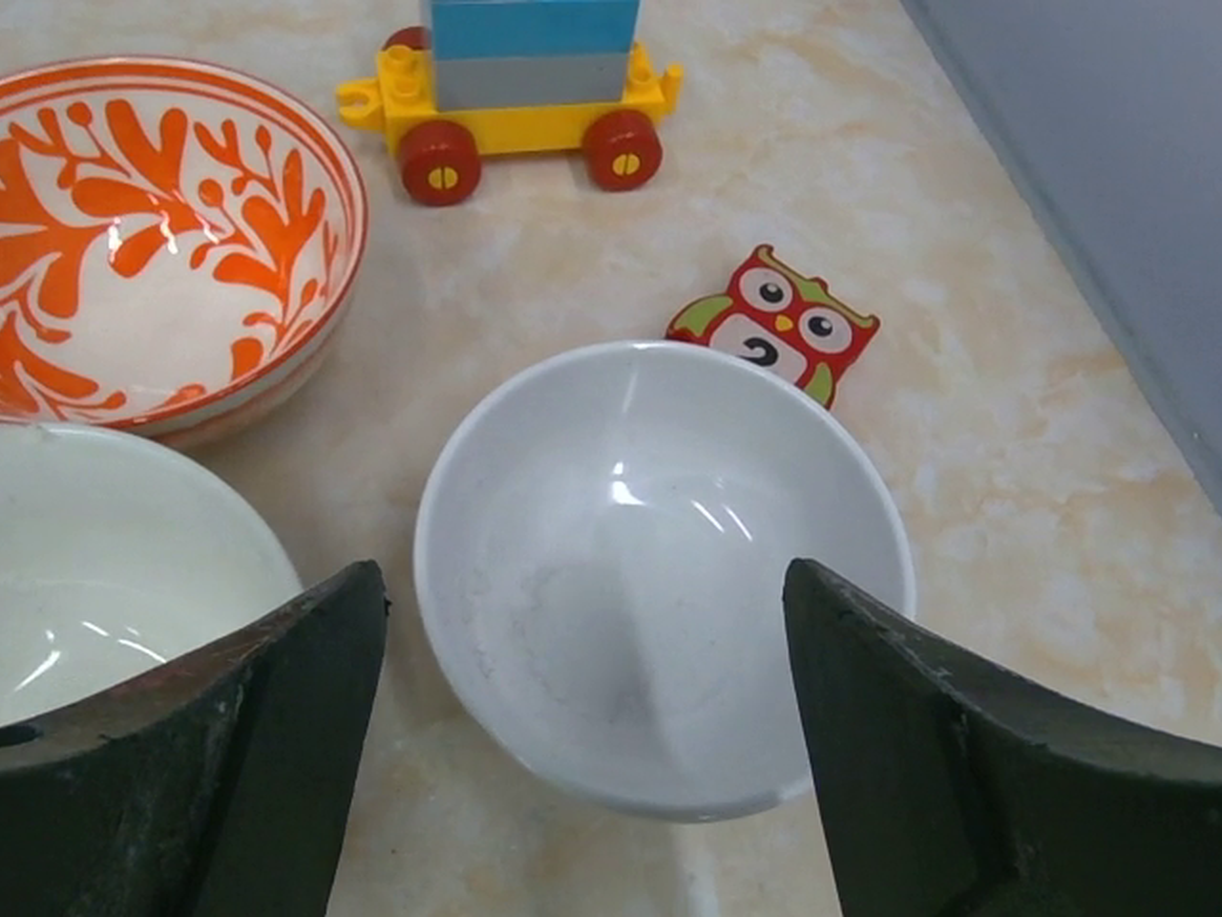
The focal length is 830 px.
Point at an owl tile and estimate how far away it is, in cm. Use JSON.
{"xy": [778, 323], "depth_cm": 26.0}
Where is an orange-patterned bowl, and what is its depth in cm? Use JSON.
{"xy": [98, 247], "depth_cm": 23.3}
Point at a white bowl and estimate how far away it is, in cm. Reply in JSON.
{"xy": [650, 472], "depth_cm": 22.8}
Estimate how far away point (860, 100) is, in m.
0.349
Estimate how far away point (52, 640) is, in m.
0.200
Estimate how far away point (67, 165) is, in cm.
22.2
